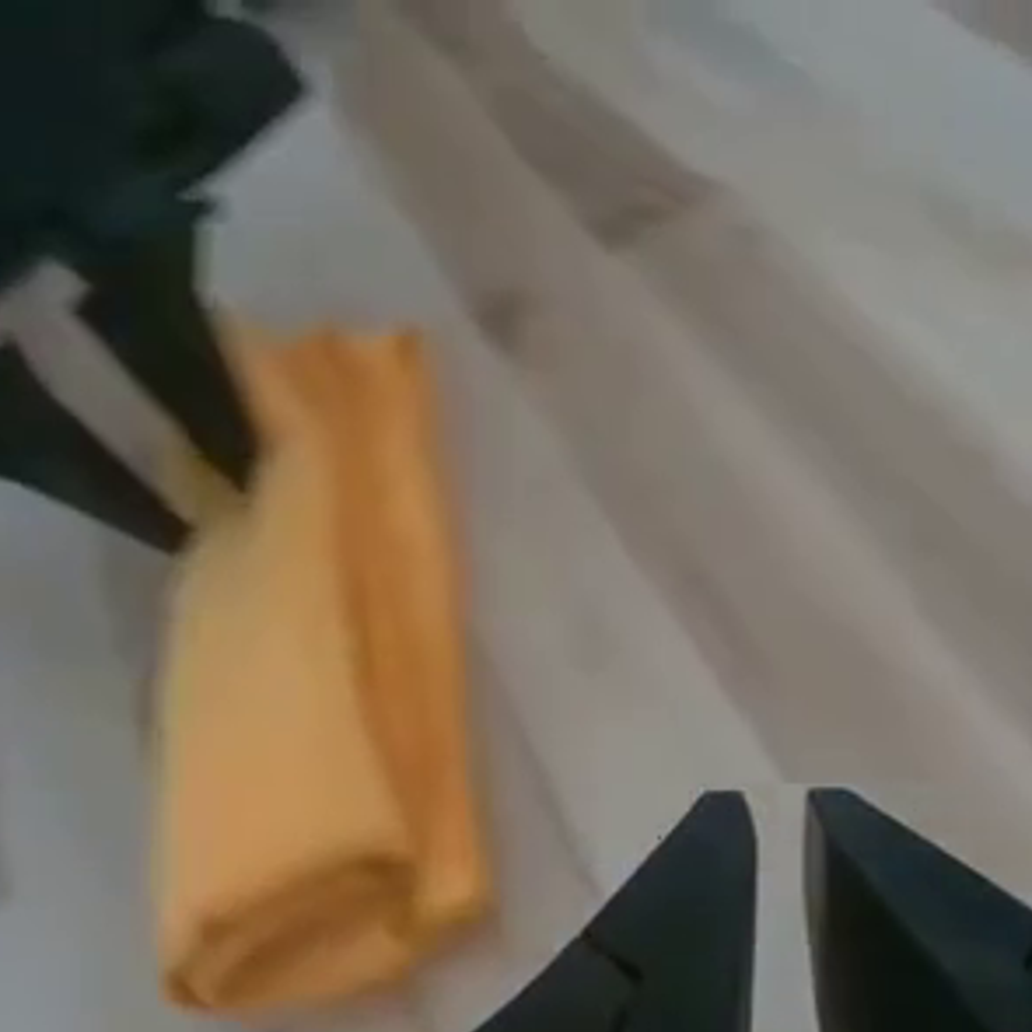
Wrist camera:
* **distance from camera to the roll at x=320, y=666:** 264 millimetres
* **the roll at x=320, y=666 grasp width:** 77 millimetres
